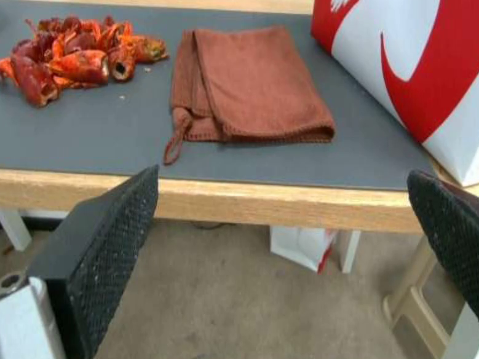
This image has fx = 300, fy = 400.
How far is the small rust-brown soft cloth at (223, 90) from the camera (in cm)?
32.6
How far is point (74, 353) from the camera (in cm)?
7.5
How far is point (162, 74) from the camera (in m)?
0.360
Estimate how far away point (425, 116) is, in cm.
26.2
